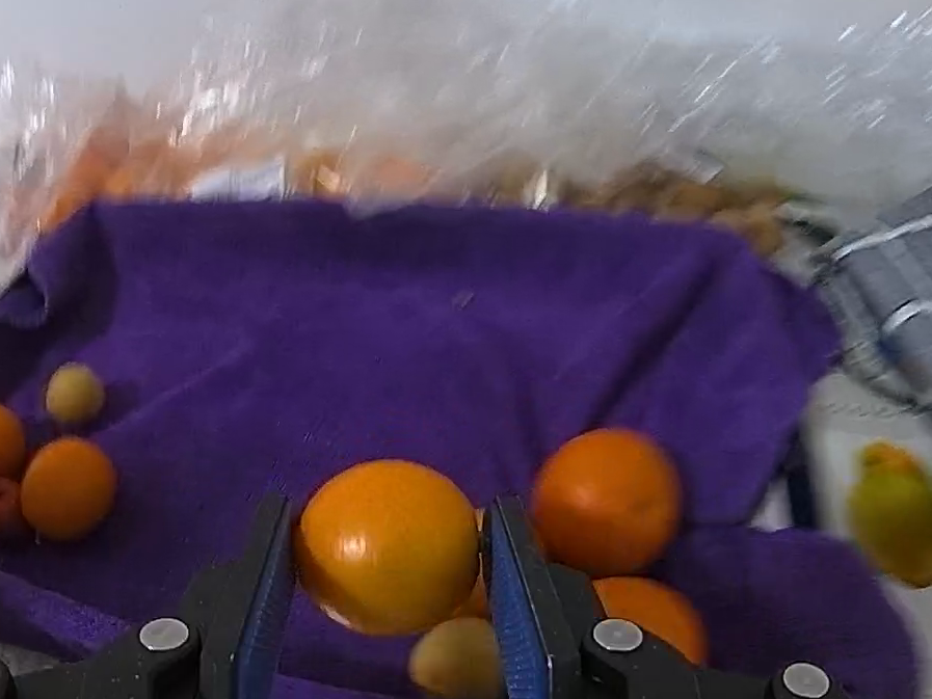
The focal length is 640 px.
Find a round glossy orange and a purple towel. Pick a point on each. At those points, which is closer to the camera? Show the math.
Round glossy orange: pixel (385, 537), depth ≈ 10.4 cm
Purple towel: pixel (264, 345), depth ≈ 26.2 cm
Comparison: 10.4 < 26.2
Closer: round glossy orange
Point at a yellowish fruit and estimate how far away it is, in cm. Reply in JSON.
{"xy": [455, 660], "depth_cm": 13.8}
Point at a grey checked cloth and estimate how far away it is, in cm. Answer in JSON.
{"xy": [910, 298], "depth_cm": 19.9}
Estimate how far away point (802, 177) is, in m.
0.263
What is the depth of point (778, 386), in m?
0.179
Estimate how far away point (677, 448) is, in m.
0.192
